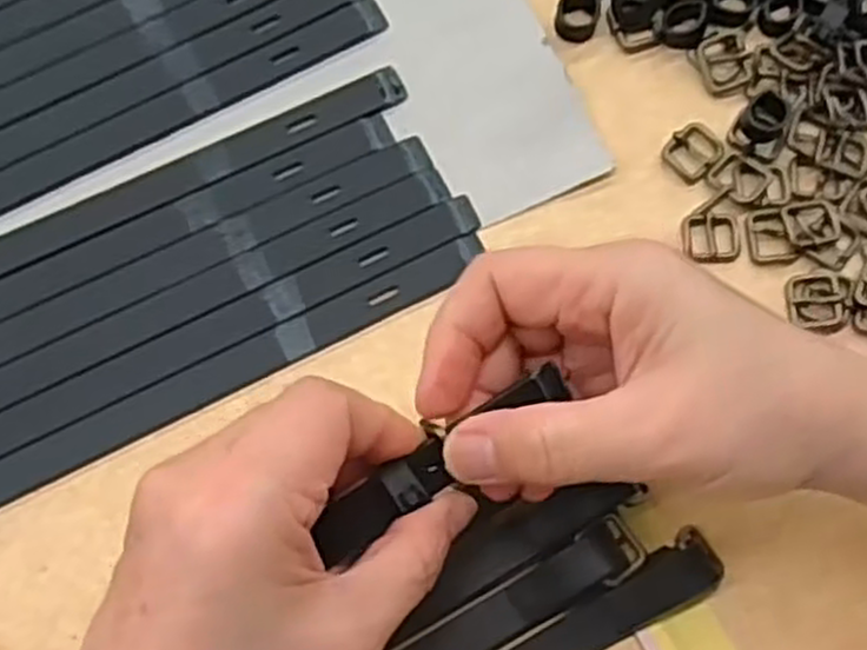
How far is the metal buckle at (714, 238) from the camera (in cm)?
36.3
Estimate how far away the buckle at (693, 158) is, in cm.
37.2
